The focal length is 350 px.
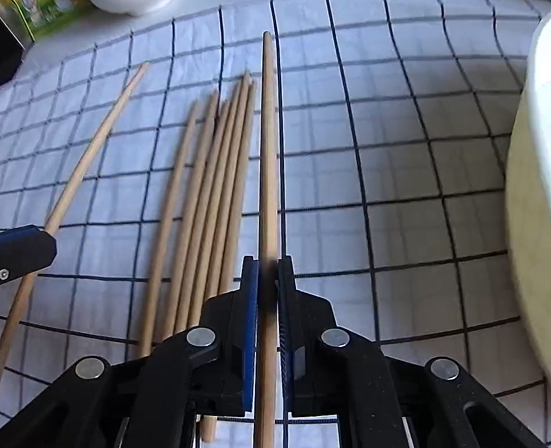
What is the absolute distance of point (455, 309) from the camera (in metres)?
0.163

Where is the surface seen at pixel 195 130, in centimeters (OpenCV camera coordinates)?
(-5.7, -6.6, 24.0)

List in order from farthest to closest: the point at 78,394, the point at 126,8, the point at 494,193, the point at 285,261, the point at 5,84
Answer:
1. the point at 5,84
2. the point at 126,8
3. the point at 494,193
4. the point at 285,261
5. the point at 78,394

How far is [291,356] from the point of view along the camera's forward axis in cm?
7.9

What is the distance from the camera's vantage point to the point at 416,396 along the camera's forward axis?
7.0 cm

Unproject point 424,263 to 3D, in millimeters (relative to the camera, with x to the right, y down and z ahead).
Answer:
(79, 22, 176)

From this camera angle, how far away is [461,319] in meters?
0.160

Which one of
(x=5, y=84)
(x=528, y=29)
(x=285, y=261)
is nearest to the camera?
(x=285, y=261)

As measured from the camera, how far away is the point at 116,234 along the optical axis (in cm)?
21.8

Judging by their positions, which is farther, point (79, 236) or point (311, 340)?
point (79, 236)

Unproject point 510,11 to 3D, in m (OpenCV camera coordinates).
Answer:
(0.199, -0.169, 0.202)

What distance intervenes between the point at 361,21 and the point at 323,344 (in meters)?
0.256

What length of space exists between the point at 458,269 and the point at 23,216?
323 millimetres

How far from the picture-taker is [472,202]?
7.17 inches

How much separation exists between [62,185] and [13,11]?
0.363 metres

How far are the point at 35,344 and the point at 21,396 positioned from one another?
0.146 ft

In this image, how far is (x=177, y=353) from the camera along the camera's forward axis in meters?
0.074

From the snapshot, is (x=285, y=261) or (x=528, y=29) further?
(x=528, y=29)

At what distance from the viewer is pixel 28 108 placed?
30.3cm

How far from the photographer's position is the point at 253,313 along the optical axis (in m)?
0.092

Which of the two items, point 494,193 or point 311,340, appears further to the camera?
point 494,193

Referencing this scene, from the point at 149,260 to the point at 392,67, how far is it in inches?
8.53

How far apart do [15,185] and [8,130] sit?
3.82 inches
